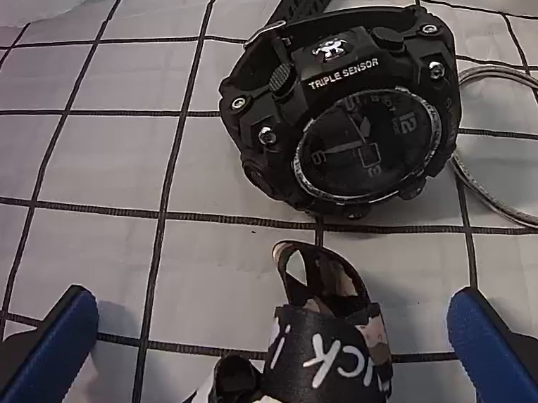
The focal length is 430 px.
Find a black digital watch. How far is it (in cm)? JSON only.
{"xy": [343, 114], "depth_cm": 9.8}
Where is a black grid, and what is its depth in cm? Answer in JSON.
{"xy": [62, 156], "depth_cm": 14.0}
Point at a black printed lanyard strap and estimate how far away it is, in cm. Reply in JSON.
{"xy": [294, 395], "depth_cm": 7.6}
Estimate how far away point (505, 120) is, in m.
0.150
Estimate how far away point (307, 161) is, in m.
0.106
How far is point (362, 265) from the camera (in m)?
0.121
